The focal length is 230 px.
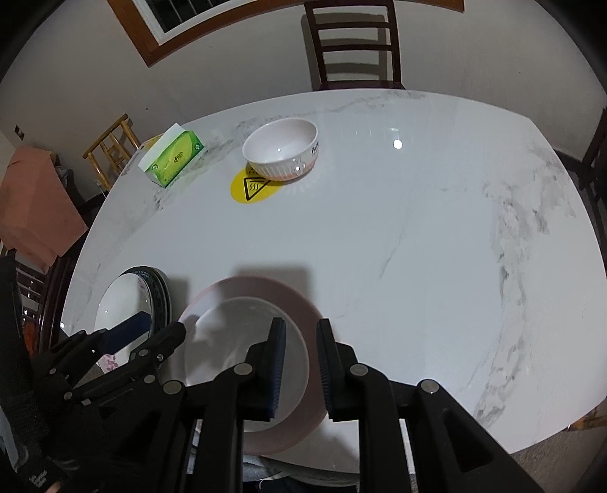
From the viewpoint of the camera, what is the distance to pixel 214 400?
0.196 feet

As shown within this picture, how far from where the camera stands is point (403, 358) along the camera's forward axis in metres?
0.206

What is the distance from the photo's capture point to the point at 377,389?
0.065m

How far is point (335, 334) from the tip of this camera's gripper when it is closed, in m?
0.119

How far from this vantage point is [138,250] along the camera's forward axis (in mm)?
376

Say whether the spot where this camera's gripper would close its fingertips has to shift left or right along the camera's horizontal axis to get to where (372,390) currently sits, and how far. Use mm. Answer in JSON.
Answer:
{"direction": "right", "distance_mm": 23}

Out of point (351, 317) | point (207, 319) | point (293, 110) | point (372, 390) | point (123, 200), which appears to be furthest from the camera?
point (123, 200)

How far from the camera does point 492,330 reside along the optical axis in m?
0.187

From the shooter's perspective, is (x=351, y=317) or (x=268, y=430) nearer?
(x=268, y=430)

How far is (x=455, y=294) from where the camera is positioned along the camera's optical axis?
21.8cm

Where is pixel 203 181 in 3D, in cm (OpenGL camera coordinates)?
(-18.5, 15.6, -40.3)

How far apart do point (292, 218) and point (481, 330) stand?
279mm

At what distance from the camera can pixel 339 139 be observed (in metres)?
0.363

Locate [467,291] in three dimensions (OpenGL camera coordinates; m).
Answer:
(0.191, -0.034, -0.214)

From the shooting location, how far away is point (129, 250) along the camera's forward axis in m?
0.385

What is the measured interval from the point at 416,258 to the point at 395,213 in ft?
0.221

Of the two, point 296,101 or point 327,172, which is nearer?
point 327,172

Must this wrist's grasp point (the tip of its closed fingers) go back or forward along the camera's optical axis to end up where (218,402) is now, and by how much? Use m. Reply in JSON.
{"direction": "back", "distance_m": 0.070}

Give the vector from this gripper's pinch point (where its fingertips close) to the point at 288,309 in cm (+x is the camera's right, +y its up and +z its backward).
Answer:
(-0.9, 0.1, -4.5)

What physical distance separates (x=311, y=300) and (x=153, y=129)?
1.557 meters

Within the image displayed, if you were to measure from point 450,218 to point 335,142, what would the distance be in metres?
0.229

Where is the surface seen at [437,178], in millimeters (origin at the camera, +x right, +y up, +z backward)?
(205, 125, -285)

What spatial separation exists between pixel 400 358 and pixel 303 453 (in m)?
0.146

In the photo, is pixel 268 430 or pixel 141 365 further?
pixel 268 430

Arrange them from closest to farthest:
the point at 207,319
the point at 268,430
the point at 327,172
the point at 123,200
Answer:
the point at 268,430 < the point at 207,319 < the point at 327,172 < the point at 123,200

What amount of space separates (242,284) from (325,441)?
182mm

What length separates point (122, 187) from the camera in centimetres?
53.0
